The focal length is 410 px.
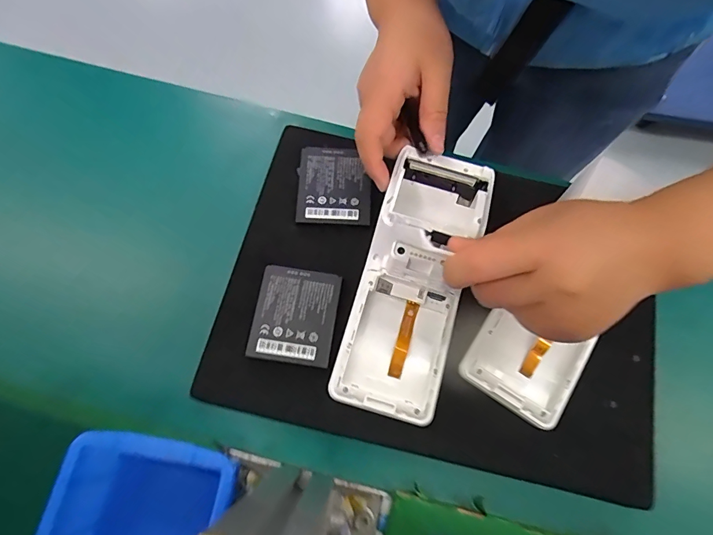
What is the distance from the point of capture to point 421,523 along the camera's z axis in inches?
11.13

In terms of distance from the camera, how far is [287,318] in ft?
1.05

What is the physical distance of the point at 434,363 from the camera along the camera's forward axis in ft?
1.02

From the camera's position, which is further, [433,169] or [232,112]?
[232,112]

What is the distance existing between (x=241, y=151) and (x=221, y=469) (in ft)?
1.71

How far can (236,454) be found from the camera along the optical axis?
0.31 metres

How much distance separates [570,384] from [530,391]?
3.0cm

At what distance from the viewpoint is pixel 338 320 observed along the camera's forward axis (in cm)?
32.3

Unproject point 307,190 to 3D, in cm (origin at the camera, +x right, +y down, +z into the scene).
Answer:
(-4.2, -6.6, 35.6)

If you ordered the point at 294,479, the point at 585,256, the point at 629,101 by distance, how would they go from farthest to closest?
the point at 629,101
the point at 294,479
the point at 585,256

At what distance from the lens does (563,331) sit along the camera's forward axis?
0.730 feet

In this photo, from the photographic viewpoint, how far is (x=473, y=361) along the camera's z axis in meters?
0.31

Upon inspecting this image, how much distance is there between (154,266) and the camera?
0.62 meters

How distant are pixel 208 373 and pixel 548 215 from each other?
0.854 feet

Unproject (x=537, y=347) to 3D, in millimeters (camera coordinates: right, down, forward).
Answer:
(140, 62, 315)

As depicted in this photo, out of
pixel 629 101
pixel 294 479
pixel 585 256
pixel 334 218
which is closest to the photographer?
pixel 585 256

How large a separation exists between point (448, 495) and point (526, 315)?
15.6cm

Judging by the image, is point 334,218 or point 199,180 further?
point 199,180

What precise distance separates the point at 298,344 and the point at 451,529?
0.545 feet

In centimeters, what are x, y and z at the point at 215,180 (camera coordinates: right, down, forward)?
(-21.7, -13.4, 64.5)

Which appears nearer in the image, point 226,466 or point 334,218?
point 226,466

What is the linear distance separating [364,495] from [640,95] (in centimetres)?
52.6

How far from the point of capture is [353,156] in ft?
1.21
